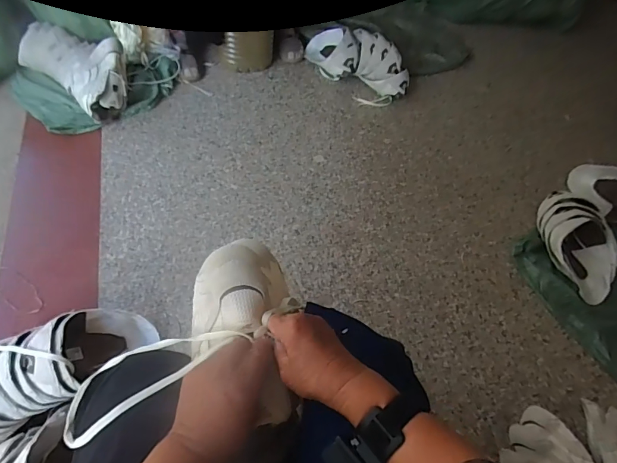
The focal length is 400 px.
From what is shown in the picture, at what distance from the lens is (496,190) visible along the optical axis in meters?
1.293

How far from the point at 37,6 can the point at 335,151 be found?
1.111m

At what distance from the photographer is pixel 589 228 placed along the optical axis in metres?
1.093

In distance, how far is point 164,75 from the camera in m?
1.392

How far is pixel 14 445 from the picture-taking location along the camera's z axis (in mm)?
658

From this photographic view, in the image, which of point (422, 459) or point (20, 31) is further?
point (20, 31)

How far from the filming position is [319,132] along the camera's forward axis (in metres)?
1.344

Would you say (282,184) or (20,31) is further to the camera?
(20,31)

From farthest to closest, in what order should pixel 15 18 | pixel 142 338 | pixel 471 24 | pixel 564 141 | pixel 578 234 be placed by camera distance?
pixel 471 24
pixel 564 141
pixel 15 18
pixel 578 234
pixel 142 338

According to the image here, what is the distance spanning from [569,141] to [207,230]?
1.365 metres

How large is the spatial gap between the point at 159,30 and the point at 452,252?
3.912 ft

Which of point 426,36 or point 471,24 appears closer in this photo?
point 426,36

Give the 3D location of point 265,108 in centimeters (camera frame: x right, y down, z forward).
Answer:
(-14.9, -42.6, 140.0)

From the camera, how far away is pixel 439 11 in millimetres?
1975

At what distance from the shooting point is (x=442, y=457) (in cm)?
30.7

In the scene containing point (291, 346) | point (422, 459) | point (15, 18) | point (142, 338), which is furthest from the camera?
point (15, 18)

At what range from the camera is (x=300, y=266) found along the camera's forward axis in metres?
1.035

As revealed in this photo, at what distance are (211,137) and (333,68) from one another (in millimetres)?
571

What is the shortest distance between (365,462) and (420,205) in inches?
37.30

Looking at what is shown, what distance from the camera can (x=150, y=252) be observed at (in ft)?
3.317

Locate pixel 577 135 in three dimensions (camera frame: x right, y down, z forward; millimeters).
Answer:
(1010, -360, 1539)

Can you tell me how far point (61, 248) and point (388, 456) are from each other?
3.115ft

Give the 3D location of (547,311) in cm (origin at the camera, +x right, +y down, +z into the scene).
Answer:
(61.0, 20.5, 103.3)
